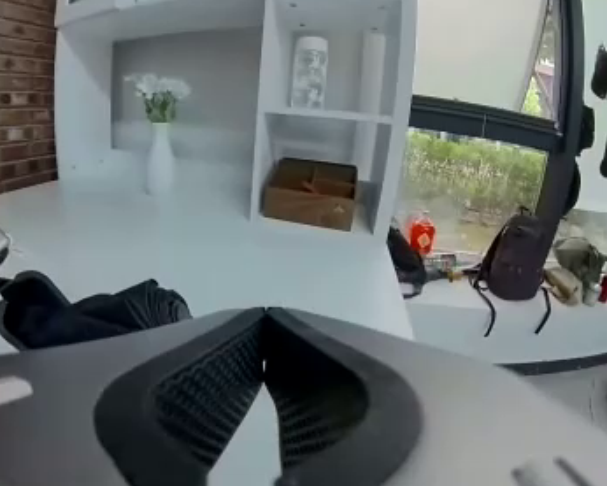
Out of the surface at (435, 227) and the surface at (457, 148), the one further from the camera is the surface at (435, 227).
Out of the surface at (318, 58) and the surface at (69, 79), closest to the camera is the surface at (318, 58).
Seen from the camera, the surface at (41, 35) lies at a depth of 43.5 centimetres.
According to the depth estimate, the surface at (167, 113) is 56.7 centimetres from the camera.
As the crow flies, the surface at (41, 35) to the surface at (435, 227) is 180.5 centimetres.
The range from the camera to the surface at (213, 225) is 53.3 centimetres.
